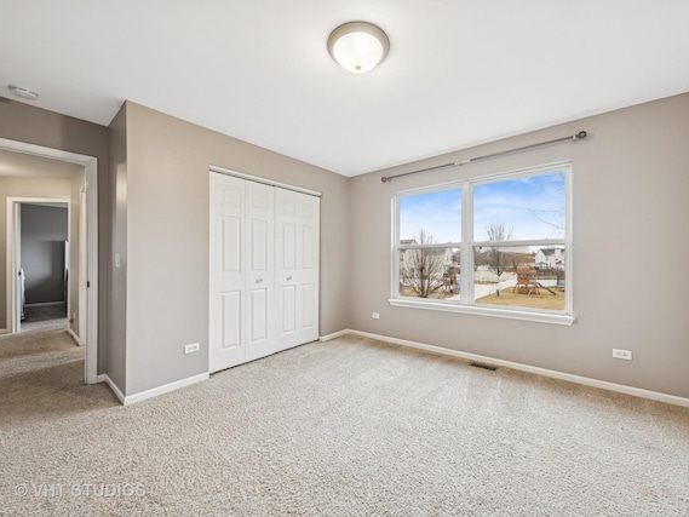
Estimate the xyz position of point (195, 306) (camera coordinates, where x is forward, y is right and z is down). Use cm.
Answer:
(299, -142, 47)

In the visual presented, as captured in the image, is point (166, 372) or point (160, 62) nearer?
point (160, 62)

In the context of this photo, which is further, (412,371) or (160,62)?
(412,371)

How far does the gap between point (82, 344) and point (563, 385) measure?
580 cm

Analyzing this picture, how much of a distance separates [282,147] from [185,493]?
3222 mm

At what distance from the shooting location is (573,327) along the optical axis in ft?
9.02

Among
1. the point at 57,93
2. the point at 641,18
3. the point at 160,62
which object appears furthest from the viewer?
the point at 57,93

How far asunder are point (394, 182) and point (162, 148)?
108 inches

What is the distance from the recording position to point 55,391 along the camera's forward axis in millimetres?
2830

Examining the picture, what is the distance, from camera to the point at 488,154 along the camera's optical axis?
129 inches

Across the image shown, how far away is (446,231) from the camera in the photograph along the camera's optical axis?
380 centimetres

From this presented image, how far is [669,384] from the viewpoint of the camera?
7.51 feet

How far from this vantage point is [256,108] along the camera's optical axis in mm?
2695

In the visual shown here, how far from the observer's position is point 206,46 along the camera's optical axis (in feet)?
6.36

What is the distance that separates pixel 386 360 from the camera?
3478 millimetres

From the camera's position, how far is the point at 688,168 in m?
2.21

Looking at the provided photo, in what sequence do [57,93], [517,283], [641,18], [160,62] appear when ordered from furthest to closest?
[517,283], [57,93], [160,62], [641,18]

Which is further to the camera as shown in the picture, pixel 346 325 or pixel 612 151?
pixel 346 325

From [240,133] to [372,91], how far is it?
157cm

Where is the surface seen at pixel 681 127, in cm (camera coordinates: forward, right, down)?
(224, 270, -105)

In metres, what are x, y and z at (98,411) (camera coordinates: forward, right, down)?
(2.46, -1.91, 1.19)

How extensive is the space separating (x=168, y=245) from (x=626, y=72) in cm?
388

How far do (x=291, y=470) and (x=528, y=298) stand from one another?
2787mm
